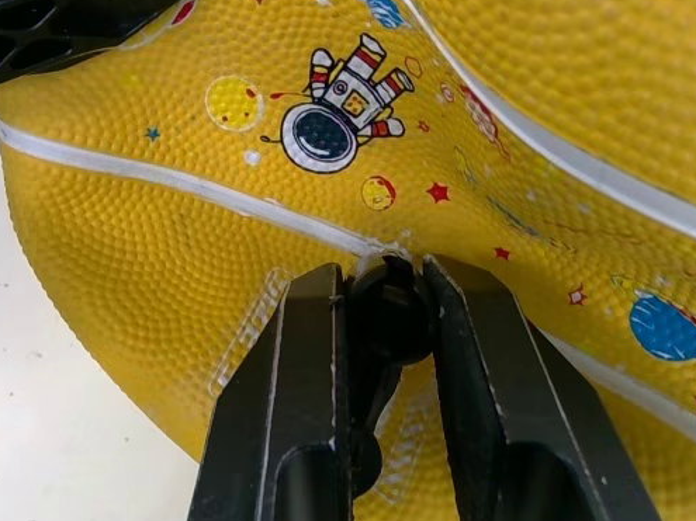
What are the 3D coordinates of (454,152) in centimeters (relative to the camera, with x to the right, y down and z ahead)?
(1.9, -1.9, 9.6)

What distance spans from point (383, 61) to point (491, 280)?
1.65 inches

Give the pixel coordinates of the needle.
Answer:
(388, 308)

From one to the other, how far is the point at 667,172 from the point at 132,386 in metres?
0.104

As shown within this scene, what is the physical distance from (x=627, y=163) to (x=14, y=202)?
11.4 cm

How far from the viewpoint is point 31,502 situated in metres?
0.166

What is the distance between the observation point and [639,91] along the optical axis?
0.197 feet

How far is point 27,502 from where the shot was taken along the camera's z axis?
6.54 inches

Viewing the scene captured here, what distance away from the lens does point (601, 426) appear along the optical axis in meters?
0.064

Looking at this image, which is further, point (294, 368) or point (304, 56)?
point (304, 56)

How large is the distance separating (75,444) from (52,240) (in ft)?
0.293

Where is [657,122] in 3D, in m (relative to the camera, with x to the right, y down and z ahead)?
(0.034, -0.015, 0.061)

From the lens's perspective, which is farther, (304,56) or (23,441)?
(23,441)

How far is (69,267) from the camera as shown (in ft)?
0.374

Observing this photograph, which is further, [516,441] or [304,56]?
[304,56]

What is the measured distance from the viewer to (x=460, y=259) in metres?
0.106

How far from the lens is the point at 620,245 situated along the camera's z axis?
75 millimetres

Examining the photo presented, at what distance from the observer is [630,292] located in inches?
3.49
